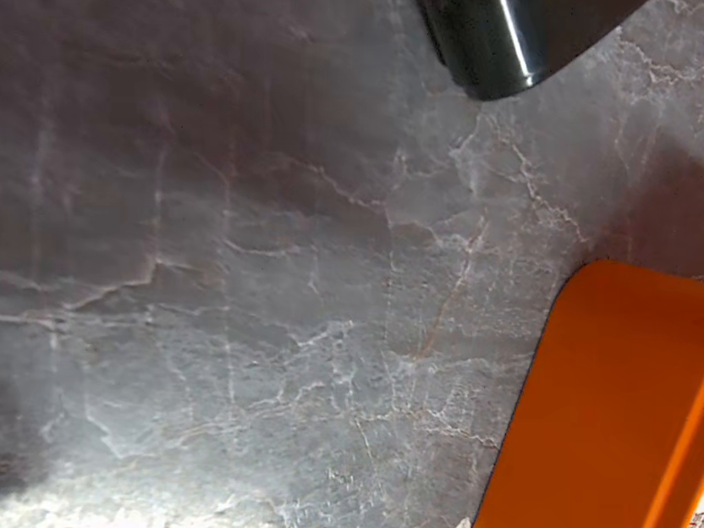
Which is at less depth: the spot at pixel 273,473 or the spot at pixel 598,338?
The spot at pixel 273,473
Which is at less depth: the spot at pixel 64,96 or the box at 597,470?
The spot at pixel 64,96
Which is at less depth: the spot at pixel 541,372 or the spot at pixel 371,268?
The spot at pixel 371,268
